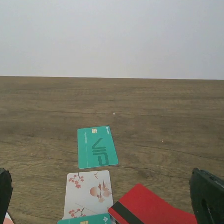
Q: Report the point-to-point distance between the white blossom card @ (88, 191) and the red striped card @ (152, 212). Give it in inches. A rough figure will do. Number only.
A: 3
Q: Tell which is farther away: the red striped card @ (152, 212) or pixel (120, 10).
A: pixel (120, 10)
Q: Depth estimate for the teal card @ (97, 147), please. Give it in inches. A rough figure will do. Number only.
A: 11
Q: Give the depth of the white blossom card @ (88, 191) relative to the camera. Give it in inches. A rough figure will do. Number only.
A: 9
